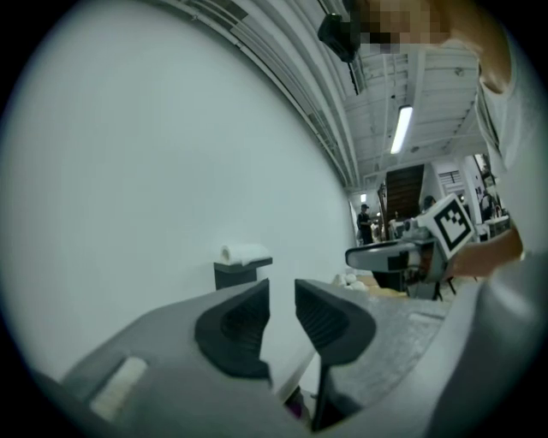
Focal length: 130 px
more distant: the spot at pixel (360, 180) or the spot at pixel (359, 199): spot at pixel (359, 199)
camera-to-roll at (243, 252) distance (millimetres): 340
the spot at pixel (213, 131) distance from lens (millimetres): 404
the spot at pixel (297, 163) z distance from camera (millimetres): 991
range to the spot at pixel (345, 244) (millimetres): 2275
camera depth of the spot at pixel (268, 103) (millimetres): 793
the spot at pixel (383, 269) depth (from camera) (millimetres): 140
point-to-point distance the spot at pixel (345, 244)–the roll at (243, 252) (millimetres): 2435
